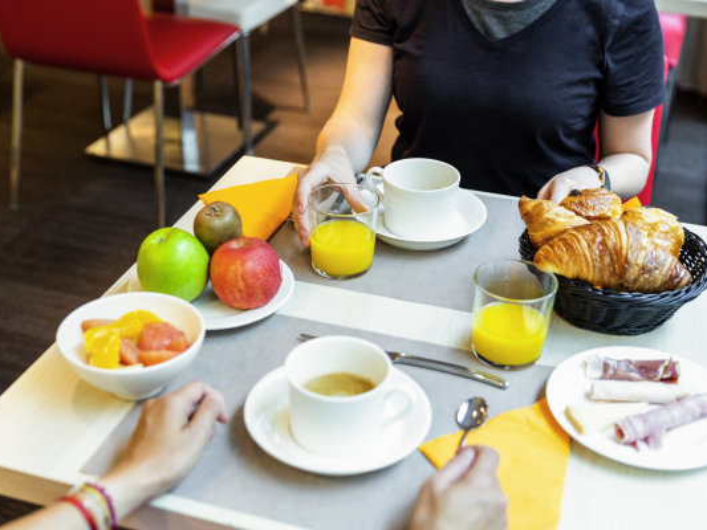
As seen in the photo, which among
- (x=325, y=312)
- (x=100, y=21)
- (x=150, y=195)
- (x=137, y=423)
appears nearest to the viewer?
(x=137, y=423)

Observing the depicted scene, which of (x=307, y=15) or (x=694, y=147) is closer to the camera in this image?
(x=694, y=147)

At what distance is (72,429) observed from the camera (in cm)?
91

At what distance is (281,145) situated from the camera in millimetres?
3396

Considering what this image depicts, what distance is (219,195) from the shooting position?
4.38ft

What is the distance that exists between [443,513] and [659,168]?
9.12 ft

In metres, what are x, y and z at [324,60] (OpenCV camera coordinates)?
(-0.15, -1.06, 4.22)

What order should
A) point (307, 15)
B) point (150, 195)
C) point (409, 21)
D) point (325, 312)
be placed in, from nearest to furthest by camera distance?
point (325, 312) → point (409, 21) → point (150, 195) → point (307, 15)

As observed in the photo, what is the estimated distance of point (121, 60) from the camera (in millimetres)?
2520

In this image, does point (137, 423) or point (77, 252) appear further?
point (77, 252)

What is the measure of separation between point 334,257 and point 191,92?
269 centimetres

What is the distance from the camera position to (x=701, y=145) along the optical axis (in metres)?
3.40

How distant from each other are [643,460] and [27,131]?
3.18 meters

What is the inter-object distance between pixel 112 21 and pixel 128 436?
1.82 metres

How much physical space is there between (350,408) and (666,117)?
2.74m

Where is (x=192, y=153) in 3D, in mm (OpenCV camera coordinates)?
(-649, -453, 3285)

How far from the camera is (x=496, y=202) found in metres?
1.42

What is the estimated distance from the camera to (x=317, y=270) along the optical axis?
122 centimetres

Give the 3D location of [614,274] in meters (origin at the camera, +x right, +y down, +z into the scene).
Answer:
(0.33, 0.01, 1.03)

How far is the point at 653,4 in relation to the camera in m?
1.43

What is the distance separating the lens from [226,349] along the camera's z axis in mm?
1050

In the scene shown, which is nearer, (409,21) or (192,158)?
(409,21)

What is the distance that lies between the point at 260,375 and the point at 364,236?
29cm
